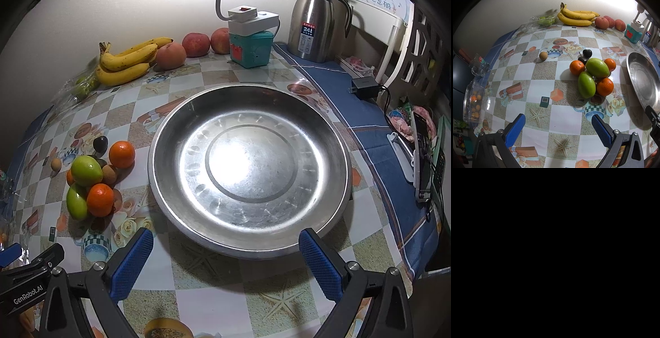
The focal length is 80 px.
Estimate, in the real 3D scene, the distance from the spot at (519,81) to the tabletop at (543,72). Reply in plain English.

Straight-line distance, the spot at (519,81) to the tabletop at (543,72): 76 millimetres.

Determine the distance from the spot at (575,149) to the spot at (522,59). Answer in a sentence.

As the crow flies, the spot at (575,149) to the spot at (522,59) is 309 millimetres.

how far apart the spot at (507,34) and the spot at (588,79)
Answer in a sentence.

The Euclidean distance from the spot at (507,34) to the spot at (588,79) measures 655 millimetres.

distance camera the tabletop at (543,72)
Answer in a sentence.

The camera is separated from the tabletop at (543,72) by 209 millimetres.

